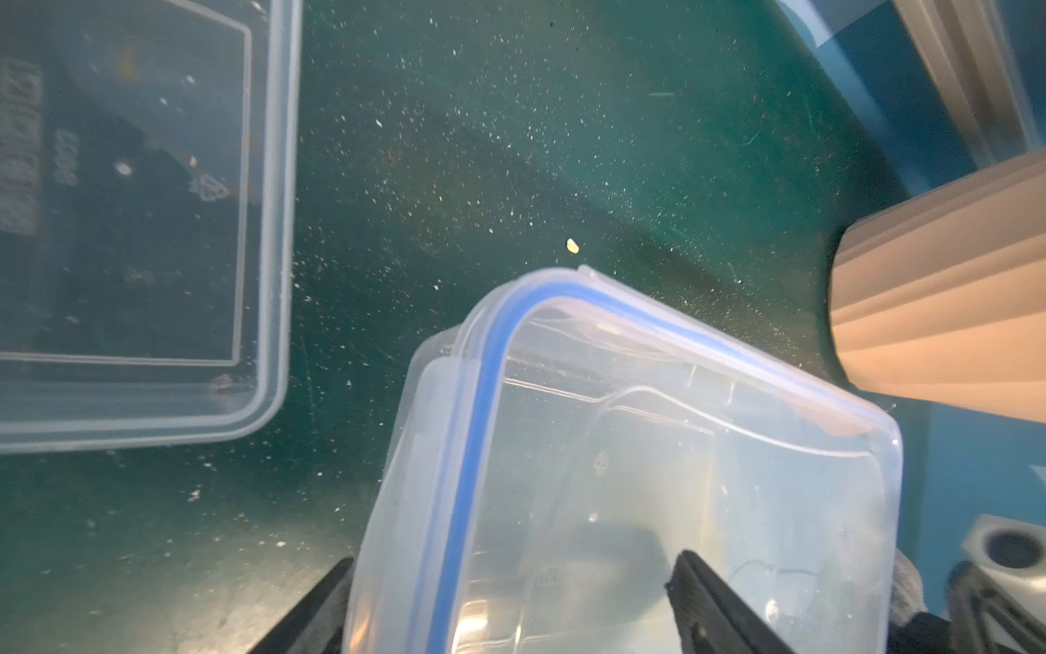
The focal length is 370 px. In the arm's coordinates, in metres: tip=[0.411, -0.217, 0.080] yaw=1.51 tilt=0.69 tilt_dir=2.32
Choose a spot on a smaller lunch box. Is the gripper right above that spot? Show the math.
Smaller lunch box: pixel (283, 226)
Spot straight below the gripper: (437, 486)
Gap right in the picture ≈ -0.055 m
Gap up in the picture ≈ 0.092 m
Picture right, in the arm's axes = (cos(yaw), sin(yaw)) = (cos(1.51), sin(1.51)) = (0.061, 0.998)
Picture up, in the arm's axes = (-sin(yaw), cos(yaw)) = (-0.998, 0.061)
Move = gap right × picture right + gap up × picture up = -0.055 × (0.061, 0.998) + 0.092 × (-0.998, 0.061) = (-0.095, -0.049) m
Target = tip + move = (0.411, -0.217) + (-0.095, -0.049) = (0.316, -0.266) m
Distance to move = √((-0.095)² + (-0.049)²) = 0.107 m
Lined up (within 0.02 m)? 0.107 ≥ 0.02, so no
